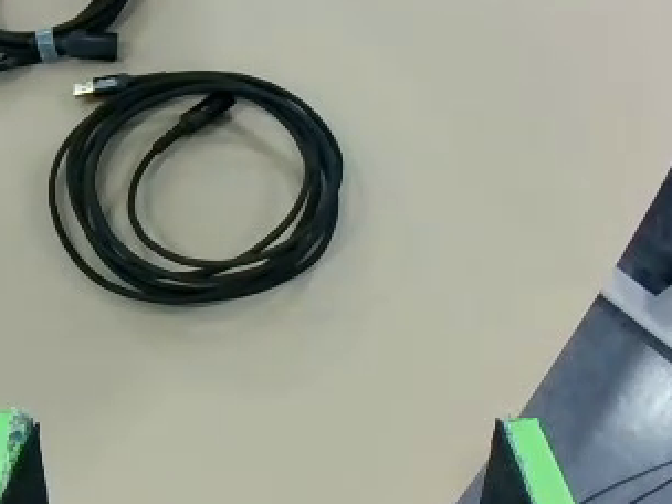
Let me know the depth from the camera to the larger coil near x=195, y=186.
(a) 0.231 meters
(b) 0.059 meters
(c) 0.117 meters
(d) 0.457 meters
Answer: (d) 0.457 meters
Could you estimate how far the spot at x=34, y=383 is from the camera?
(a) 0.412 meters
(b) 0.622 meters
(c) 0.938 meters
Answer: (a) 0.412 meters
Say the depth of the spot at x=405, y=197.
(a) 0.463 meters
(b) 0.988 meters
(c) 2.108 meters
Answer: (a) 0.463 meters
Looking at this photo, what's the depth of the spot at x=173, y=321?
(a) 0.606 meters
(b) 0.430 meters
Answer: (b) 0.430 meters
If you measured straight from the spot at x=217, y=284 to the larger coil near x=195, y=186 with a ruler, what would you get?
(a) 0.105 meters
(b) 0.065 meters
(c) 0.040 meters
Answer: (b) 0.065 meters
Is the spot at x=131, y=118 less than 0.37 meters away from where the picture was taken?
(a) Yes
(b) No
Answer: (b) No
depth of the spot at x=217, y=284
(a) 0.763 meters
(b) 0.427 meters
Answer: (b) 0.427 meters
